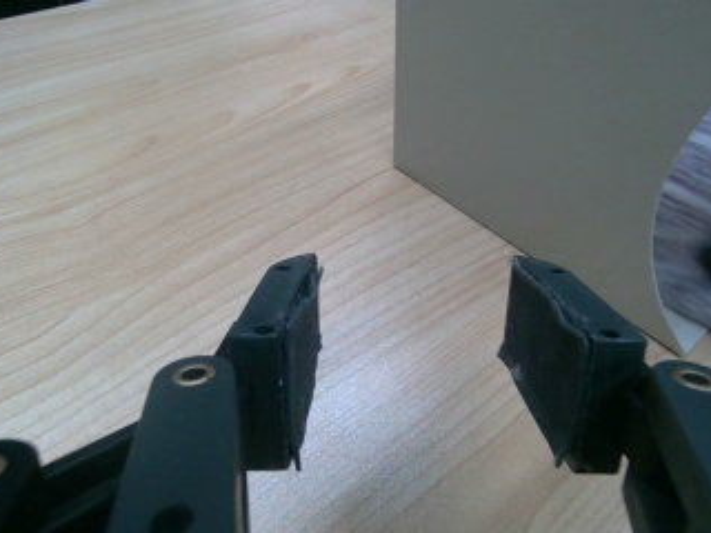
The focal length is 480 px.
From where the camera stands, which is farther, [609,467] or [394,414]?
[394,414]

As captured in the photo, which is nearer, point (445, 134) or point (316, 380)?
point (316, 380)

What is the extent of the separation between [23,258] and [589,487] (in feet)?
0.69

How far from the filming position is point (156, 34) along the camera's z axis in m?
0.34

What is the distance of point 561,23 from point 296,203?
11.9cm

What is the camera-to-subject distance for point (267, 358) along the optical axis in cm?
7.3

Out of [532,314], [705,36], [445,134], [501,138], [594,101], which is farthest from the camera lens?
[445,134]

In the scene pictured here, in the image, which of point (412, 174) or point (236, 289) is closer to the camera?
point (236, 289)

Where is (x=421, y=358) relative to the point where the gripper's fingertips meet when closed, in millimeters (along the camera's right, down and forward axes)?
(9, 22, 40)

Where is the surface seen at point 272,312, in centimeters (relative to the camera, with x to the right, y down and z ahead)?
(-1.3, 0.7, 7.9)

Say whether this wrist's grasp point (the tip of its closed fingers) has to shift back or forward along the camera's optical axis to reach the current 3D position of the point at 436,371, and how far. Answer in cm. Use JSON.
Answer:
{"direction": "forward", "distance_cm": 3.6}

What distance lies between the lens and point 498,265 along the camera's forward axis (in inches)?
7.08

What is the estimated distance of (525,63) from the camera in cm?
14.9

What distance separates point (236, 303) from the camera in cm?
17.2

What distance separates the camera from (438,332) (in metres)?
0.16

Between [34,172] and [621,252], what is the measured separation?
0.828ft

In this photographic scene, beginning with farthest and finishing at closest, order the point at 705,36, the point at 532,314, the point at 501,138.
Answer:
the point at 501,138
the point at 705,36
the point at 532,314

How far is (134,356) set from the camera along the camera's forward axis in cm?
15.8

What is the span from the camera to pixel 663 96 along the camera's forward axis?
0.12m

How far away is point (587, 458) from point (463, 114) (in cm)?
13.6

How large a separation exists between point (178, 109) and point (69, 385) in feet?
0.56

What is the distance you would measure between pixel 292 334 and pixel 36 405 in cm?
11.6

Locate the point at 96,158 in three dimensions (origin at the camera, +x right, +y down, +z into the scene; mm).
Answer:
(-126, -52, 236)

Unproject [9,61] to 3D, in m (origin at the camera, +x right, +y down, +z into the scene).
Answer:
(-0.225, -0.134, 0.317)

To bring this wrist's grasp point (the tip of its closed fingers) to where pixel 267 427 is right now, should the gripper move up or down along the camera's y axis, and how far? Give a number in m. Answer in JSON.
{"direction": "down", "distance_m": 0.018}

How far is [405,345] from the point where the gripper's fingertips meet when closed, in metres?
0.05

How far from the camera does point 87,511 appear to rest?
0.06m
